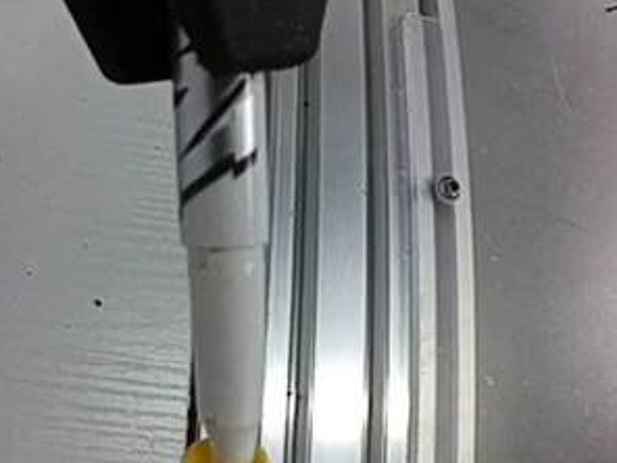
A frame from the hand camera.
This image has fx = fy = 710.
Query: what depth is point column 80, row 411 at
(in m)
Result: 0.222 meters
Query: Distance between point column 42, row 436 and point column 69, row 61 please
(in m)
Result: 0.139 meters
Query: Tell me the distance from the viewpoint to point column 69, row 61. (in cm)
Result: 25.6 centimeters
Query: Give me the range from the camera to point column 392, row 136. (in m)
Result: 0.289 meters
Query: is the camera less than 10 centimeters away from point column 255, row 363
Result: Yes
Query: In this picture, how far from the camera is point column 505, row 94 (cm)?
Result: 32.4 centimeters
